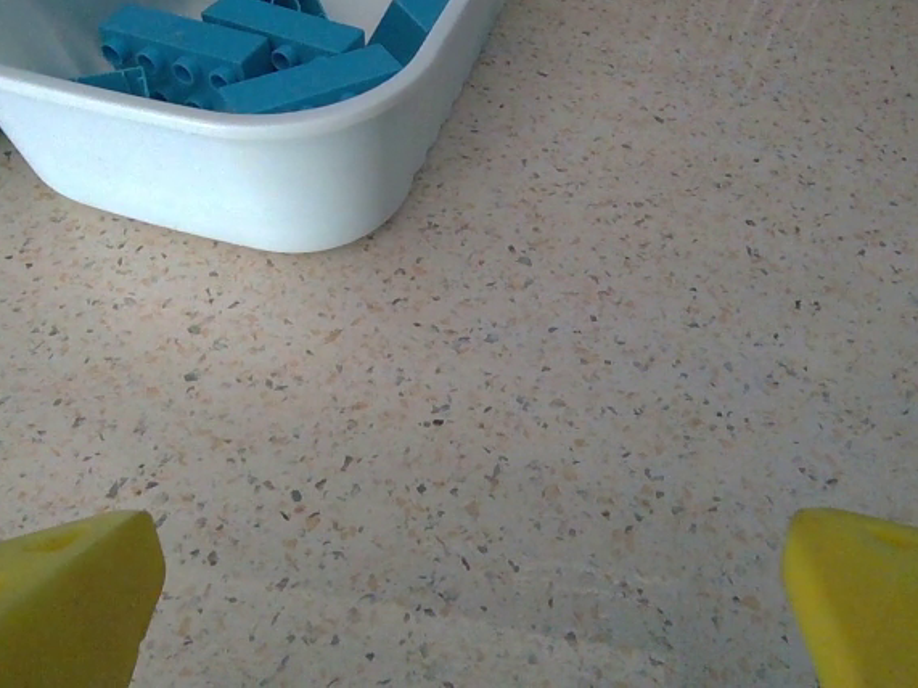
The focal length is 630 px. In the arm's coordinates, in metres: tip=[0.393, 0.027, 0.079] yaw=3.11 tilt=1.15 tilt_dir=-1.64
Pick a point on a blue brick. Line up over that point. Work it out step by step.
Blue brick: at (323, 81)
Going straight down, the gripper lands at: (450, 644)
Offset right in the picture ≈ -0.047 m
Offset up in the picture ≈ 0.171 m
Picture right, in the arm's axes = (cos(yaw), sin(yaw)) = (cos(3.11), sin(3.11)) = (-1.000, 0.032)
Picture up, in the arm's axes = (-sin(yaw), cos(yaw)) = (-0.032, -1.000)
Move = offset right · picture right + offset up · picture up = -0.047 · (-1.000, 0.032) + 0.171 · (-0.032, -1.000) = (0.042, -0.173) m
Goal = tip + move = (0.393, 0.027) + (0.042, -0.173) = (0.435, -0.146) m
Length of the move = √(0.042² + (-0.173)²) = 0.178 m
Lined up before the move (within 0.02 m)? 0.178 ≥ 0.02, so no
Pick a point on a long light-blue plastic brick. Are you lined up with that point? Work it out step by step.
Long light-blue plastic brick: at (299, 36)
Going straight down, the gripper lands at: (450, 644)
Offset right in the picture ≈ -0.061 m
Offset up in the picture ≈ 0.203 m
Picture right, in the arm's axes = (cos(yaw), sin(yaw)) = (cos(3.11), sin(3.11)) = (-1.000, 0.032)
Picture up, in the arm's axes = (-sin(yaw), cos(yaw)) = (-0.032, -1.000)
Move = offset right · picture right + offset up · picture up = -0.061 · (-1.000, 0.032) + 0.203 · (-0.032, -1.000) = (0.055, -0.205) m
Goal = tip + move = (0.393, 0.027) + (0.055, -0.205) = (0.448, -0.178) m
Length of the move = √(0.055² + (-0.205)²) = 0.212 m
Lined up (within 0.02 m)? 0.212 ≥ 0.02, so no
